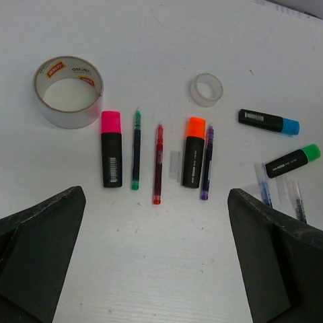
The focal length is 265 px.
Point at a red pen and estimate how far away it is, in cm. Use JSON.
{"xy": [157, 163], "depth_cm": 36.7}
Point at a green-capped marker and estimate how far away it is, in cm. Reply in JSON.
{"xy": [292, 160], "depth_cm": 41.6}
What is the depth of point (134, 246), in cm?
33.6
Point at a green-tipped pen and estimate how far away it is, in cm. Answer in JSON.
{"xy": [136, 149], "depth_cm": 36.5}
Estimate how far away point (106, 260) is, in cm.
32.3
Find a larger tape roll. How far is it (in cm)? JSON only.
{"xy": [68, 90], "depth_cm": 37.2}
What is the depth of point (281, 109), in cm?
46.0
